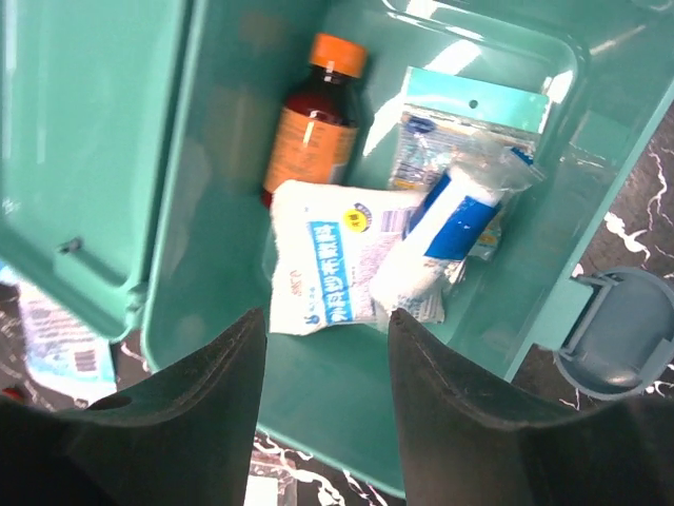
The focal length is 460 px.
Roughly how much farther back than pixel x=176, y=456 is pixel x=509, y=355 (centimetres)? Just the number. 11.7
Range to pixel x=35, y=338 (centimetres)? Just the number. 36.2
So how far away from us is pixel x=482, y=187 in this picture (centimetres)? Just the number. 21.2
In this picture, how far from the camera is pixel x=479, y=49 (centimetres)? Just the number. 24.9
Depth estimate for pixel x=163, y=341, please. Measure in centimetres. Just the number. 22.5
